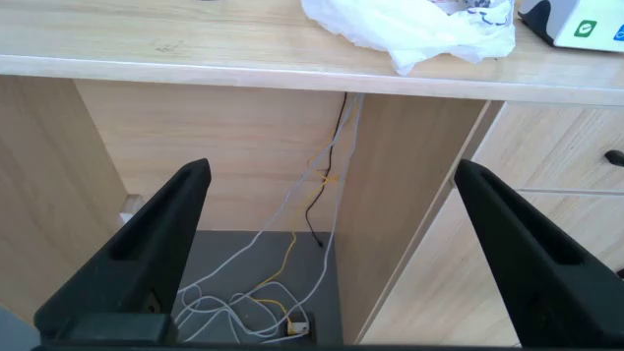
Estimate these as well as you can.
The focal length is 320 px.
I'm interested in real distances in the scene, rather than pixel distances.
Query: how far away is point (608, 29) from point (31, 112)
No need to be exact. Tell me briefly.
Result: Around 1.01m.
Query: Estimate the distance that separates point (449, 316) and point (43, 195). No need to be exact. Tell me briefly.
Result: roughly 0.97m
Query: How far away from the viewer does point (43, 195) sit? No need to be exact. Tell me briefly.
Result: That's 0.75m.
